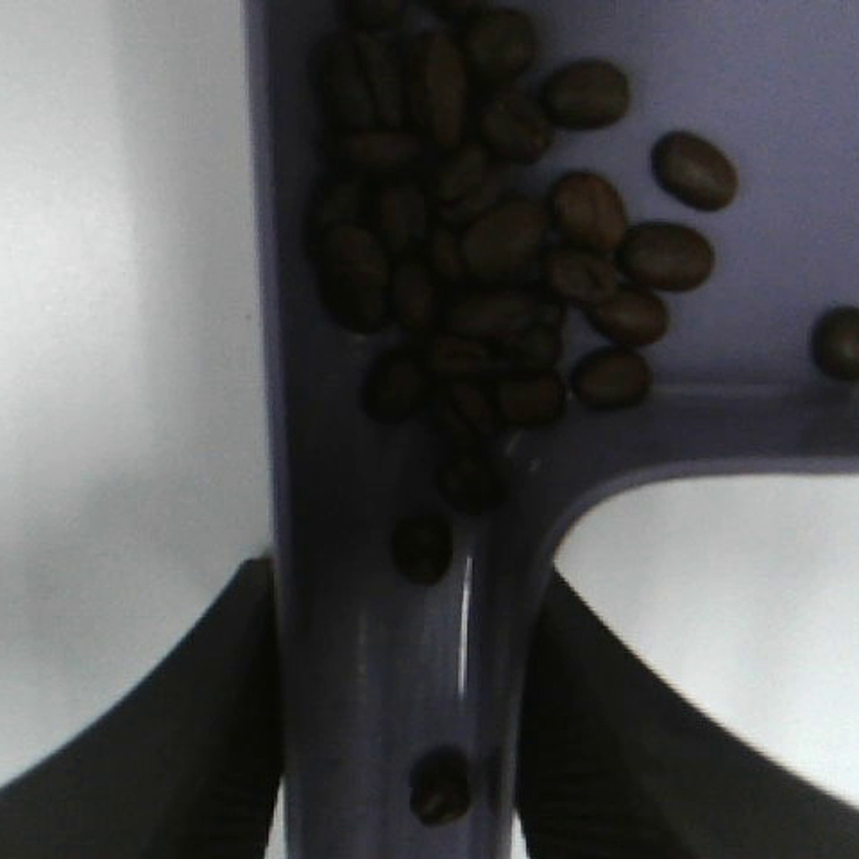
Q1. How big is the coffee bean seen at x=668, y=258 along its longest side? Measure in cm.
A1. Maybe 1.2 cm.

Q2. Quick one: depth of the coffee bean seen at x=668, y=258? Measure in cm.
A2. I'd estimate 11.8 cm.

